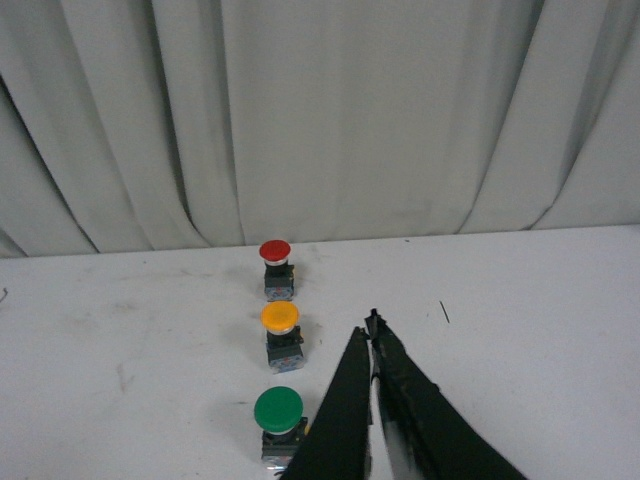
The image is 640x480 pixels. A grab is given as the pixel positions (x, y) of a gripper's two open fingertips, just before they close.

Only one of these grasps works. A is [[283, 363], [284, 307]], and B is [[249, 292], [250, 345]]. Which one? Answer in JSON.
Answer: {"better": "A", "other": "slips"}

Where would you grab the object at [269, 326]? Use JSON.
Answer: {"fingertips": [[254, 338], [309, 329]]}

